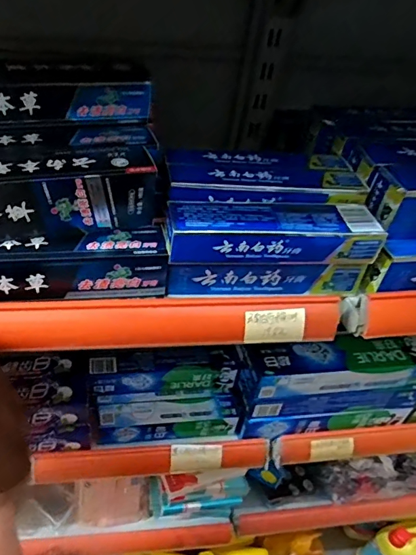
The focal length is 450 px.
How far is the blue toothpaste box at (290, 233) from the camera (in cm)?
39.2
